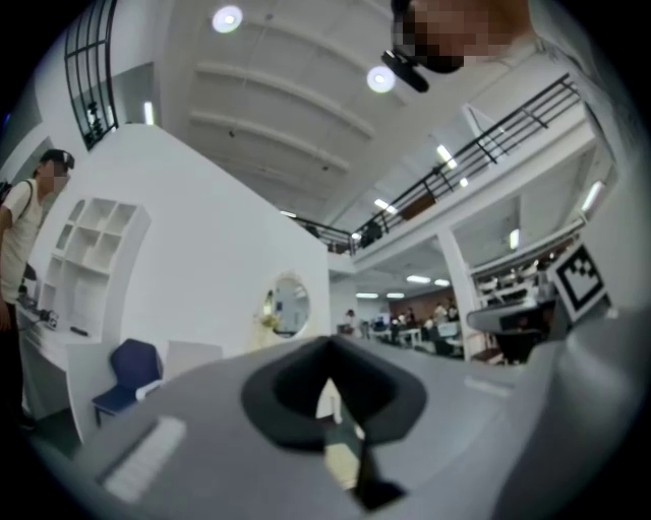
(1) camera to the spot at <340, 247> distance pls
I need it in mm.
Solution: around 4373 mm
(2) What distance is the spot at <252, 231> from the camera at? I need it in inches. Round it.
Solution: around 57 in
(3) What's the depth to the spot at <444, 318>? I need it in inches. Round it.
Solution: around 173 in
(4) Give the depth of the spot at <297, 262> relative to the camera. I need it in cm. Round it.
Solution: around 160 cm
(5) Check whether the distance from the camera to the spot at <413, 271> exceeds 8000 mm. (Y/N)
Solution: N
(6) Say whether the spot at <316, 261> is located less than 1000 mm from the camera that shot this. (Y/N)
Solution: N
